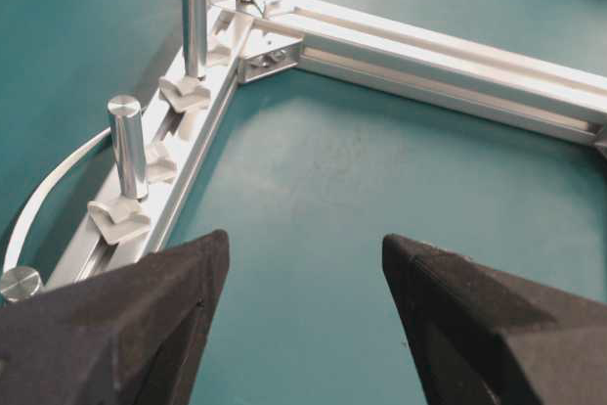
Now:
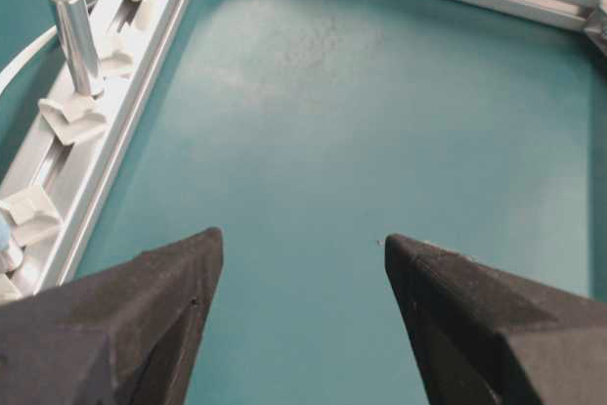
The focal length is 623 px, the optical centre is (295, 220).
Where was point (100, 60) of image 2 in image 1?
[147, 166]
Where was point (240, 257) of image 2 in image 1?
[271, 357]
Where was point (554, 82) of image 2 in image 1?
[569, 192]
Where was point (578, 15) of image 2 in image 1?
[588, 130]
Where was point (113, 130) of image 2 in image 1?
[155, 231]
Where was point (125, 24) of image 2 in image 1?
[168, 134]
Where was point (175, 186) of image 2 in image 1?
hidden
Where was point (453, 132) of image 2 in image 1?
[474, 238]
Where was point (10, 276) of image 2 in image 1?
hidden
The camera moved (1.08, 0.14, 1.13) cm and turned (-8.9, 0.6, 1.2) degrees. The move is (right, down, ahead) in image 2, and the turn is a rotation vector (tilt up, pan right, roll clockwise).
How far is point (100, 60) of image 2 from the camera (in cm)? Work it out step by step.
In image 1: (147, 166)
Lens distortion: small
Corrected for the turn = (147, 166) rotated by (8.9, -0.6, -1.2) degrees = (134, 69)
Disparity in x = 134 - 100 = 34 px
Pixels from centre = 134 - 295 = -161 px
Depth = (focal length · move right - pixels from centre · move ahead) / disparity = (623 · 1.08 - (-161) · 1.13) / 34 = (672.84 - (-181.93)) / 34 = 854.77 / 34 = 25.1 cm
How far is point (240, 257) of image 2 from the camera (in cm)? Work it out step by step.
In image 1: (271, 357)
Lens distortion: small
Corrected for the turn = (271, 357) rotated by (8.9, -0.6, -1.2) degrees = (267, 259)
Disparity in x = 267 - 240 = 27 px
Pixels from centre = 267 - 295 = -28 px
Depth = (focal length · move right - pixels from centre · move ahead) / disparity = (623 · 1.08 - (-28) · 1.13) / 27 = (672.84 - (-31.64)) / 27 = 704.48 / 27 = 26.1 cm
